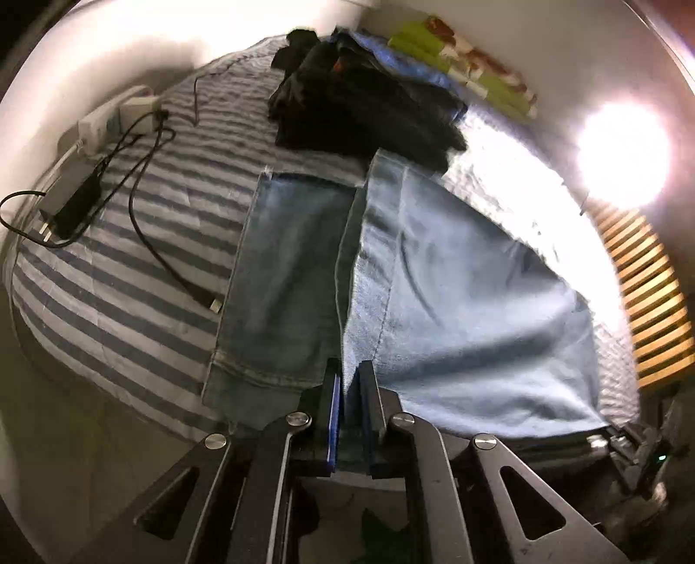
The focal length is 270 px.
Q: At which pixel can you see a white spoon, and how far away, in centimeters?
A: no white spoon in this image
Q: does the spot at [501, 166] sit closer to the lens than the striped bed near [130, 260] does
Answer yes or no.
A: no
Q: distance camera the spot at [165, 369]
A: around 15.2 centimetres
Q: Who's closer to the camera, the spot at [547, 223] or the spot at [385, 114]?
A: the spot at [385, 114]
